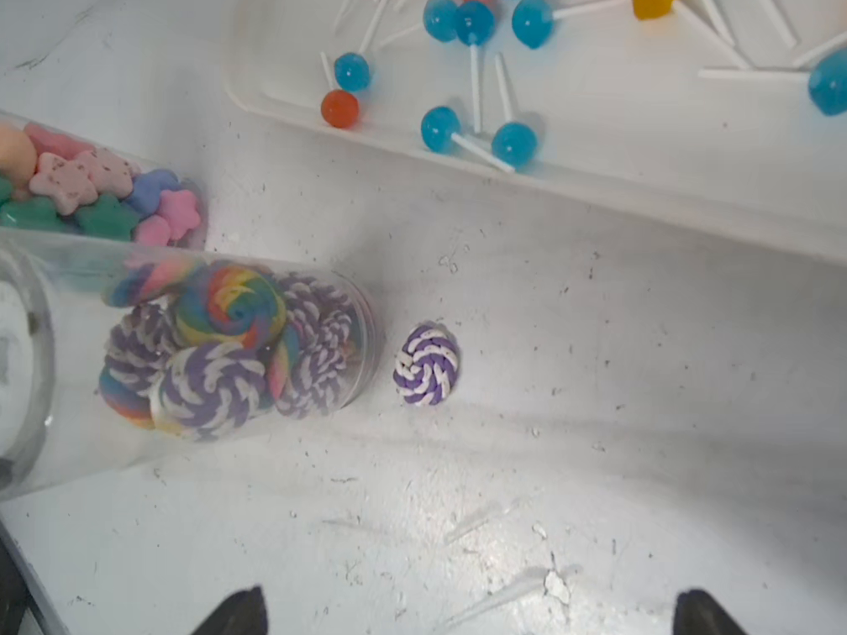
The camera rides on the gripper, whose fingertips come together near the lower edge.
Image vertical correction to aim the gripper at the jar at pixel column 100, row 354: up
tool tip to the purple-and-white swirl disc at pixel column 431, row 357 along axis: 108 mm
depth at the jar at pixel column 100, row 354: 127 mm
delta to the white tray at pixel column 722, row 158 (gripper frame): right: 70 mm, up: 50 mm and forward: 96 mm
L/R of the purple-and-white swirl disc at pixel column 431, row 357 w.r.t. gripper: left
